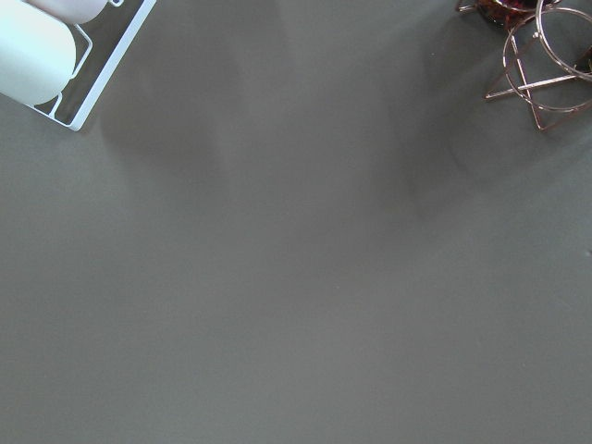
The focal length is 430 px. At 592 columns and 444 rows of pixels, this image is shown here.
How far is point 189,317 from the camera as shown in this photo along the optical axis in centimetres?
40.6

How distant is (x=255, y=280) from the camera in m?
0.404

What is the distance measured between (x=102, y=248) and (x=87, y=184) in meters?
0.066

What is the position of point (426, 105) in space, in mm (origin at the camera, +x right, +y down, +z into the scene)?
(123, -112, 407)

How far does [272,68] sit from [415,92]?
140mm

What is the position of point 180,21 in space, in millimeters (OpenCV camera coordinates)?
(-118, -206, 437)

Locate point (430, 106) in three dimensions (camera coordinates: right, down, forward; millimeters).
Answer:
(127, -111, 406)

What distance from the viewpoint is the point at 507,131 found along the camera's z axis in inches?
15.67

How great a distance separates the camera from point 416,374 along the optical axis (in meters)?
0.383

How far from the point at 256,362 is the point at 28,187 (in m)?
0.288

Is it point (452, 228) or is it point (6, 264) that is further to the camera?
point (6, 264)

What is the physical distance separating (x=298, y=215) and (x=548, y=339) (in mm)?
247

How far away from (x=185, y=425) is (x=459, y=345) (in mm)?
259

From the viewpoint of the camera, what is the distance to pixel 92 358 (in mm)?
409

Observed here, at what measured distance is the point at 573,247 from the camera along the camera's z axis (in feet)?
1.254

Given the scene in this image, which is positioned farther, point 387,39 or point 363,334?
point 387,39

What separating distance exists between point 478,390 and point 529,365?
0.049 meters

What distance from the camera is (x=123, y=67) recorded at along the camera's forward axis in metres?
0.438

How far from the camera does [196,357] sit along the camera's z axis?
1.316 feet

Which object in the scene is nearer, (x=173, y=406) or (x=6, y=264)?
(x=173, y=406)

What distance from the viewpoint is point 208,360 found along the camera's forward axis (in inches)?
15.75
